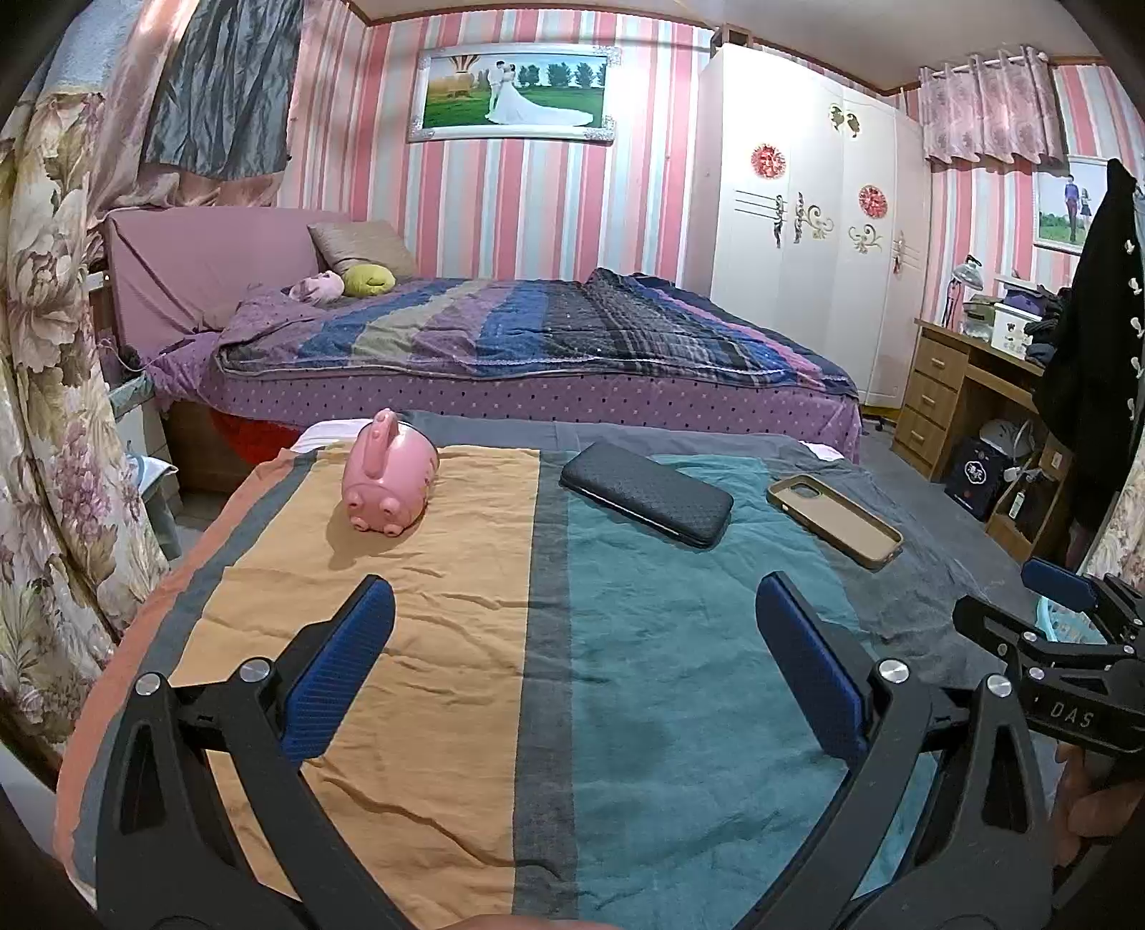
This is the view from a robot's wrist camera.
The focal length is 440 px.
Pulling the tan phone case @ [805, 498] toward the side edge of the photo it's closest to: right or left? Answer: right
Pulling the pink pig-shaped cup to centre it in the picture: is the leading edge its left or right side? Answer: right
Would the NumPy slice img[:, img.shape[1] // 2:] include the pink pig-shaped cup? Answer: no
